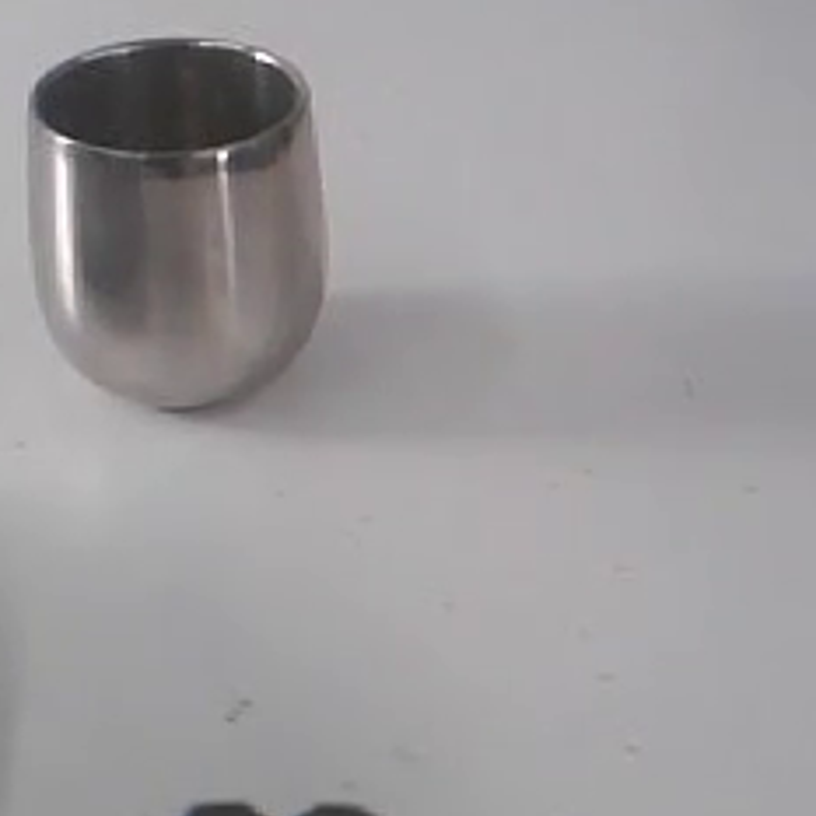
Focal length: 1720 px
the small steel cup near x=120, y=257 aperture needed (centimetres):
7
